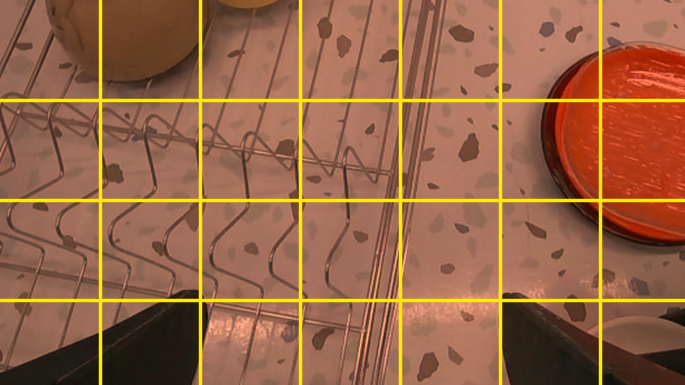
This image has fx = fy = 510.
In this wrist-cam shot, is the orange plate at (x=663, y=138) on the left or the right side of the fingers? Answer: Right.
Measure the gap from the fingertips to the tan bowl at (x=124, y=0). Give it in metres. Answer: 0.294 m.
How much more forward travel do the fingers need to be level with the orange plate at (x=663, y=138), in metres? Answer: 0.207 m.
